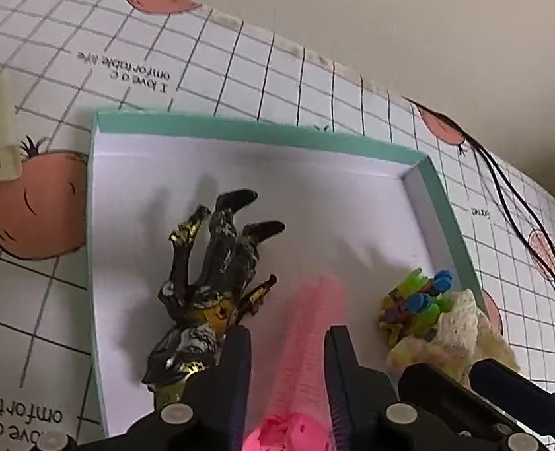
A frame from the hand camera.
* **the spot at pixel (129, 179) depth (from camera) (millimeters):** 202
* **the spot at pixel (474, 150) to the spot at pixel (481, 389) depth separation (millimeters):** 217
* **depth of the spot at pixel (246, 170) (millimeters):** 237
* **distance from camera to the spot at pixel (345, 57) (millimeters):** 400
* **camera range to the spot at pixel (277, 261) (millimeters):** 220
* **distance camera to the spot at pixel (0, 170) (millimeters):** 165
